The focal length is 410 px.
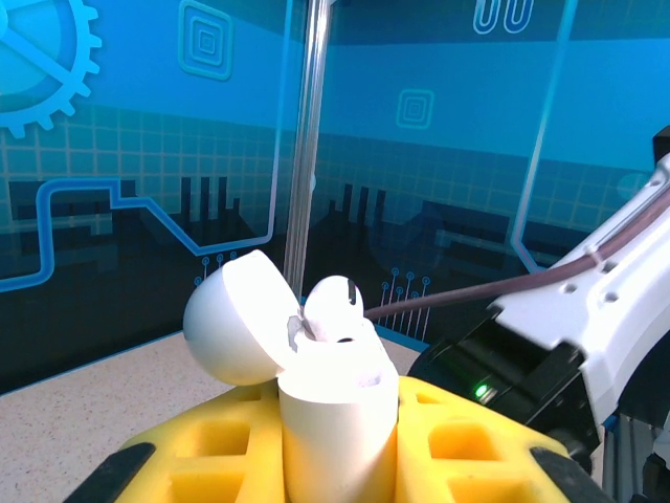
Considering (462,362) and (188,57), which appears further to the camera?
(188,57)

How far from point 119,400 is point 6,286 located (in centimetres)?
22.1

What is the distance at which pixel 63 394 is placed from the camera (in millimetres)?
574

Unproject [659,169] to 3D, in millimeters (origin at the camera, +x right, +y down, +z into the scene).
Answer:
(201, -51, 250)

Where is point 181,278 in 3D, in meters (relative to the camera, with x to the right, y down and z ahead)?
(-0.300, 0.053, 0.795)

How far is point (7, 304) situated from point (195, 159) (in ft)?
1.213

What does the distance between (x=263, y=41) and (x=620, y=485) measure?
0.941 metres

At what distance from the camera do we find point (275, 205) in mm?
965

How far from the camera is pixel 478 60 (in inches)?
29.18

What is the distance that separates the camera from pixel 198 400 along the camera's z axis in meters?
0.599

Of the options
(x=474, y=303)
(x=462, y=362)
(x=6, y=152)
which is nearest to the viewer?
(x=462, y=362)

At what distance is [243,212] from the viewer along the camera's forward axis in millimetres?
888

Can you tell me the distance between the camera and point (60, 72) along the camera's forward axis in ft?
1.812

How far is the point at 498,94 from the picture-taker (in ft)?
2.402

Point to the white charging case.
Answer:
[337, 414]

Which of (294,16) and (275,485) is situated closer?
(275,485)

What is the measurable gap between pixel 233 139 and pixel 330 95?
255mm

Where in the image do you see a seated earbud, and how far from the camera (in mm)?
(335, 304), 95 mm

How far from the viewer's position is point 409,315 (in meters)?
0.899
